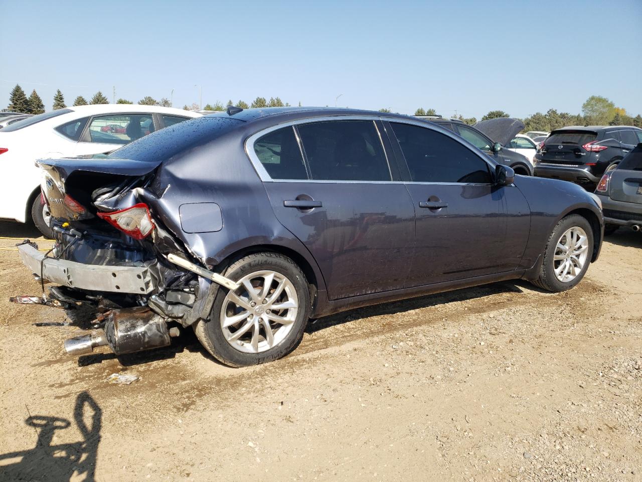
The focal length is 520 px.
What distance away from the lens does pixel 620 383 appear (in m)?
3.48

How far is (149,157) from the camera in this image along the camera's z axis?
338 cm

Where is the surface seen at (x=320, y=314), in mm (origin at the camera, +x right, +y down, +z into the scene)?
(-2, 542, 3838)

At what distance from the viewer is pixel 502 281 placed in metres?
5.70

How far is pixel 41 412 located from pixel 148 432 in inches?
26.2

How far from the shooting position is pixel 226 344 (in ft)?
11.0

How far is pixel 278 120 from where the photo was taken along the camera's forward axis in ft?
12.1

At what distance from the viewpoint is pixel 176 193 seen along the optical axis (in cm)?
314

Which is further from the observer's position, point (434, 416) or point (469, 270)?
point (469, 270)

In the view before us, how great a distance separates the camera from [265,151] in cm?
354

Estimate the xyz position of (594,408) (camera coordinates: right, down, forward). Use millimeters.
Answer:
(1673, 1026, 3162)

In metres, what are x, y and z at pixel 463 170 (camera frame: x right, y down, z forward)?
(1.23, -0.61, 4.47)

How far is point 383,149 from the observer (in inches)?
160

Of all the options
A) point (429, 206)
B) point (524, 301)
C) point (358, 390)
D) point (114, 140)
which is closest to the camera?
point (358, 390)

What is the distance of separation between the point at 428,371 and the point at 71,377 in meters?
2.36

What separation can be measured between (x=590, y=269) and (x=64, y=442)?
5955 millimetres

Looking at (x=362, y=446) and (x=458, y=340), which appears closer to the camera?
(x=362, y=446)

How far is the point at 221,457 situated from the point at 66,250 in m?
1.83

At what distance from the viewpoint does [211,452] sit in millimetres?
2646

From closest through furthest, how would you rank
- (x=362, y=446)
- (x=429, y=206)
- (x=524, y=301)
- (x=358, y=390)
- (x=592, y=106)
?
1. (x=362, y=446)
2. (x=358, y=390)
3. (x=429, y=206)
4. (x=524, y=301)
5. (x=592, y=106)

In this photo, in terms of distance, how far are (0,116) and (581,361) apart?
65.9 feet

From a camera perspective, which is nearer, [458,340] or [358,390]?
[358,390]

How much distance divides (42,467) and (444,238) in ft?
10.2
